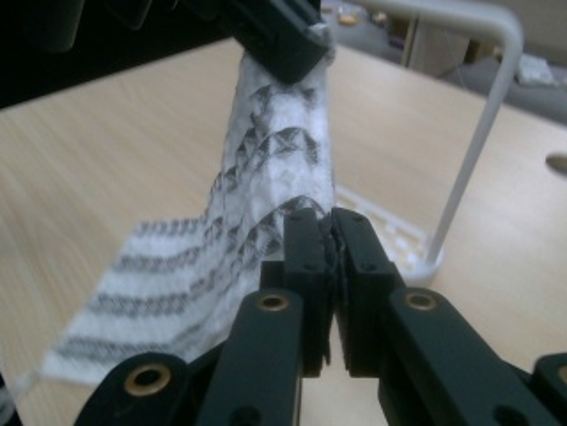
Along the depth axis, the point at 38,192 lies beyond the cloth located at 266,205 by 27.3 centimeters.
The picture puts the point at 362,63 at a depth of 60.3 centimeters.
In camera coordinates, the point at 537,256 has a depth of 32.1 centimeters.
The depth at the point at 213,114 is 48.6 centimeters.
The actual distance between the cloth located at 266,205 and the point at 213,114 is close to 40.8 centimeters.
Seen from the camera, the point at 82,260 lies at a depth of 31.7 centimeters.
